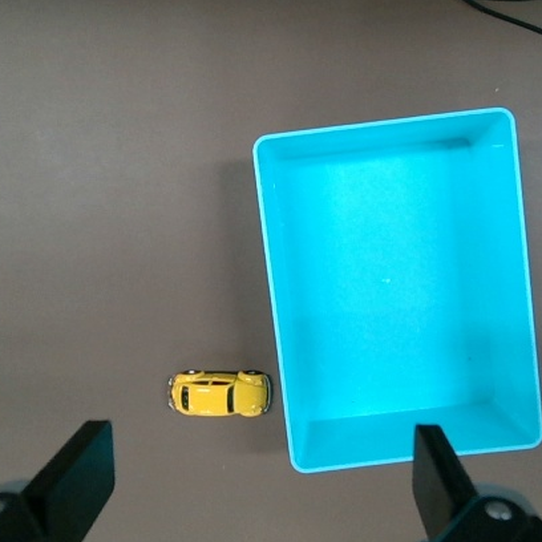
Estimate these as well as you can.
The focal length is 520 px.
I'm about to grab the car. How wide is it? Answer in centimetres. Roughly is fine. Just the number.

5

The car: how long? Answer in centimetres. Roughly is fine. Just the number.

11

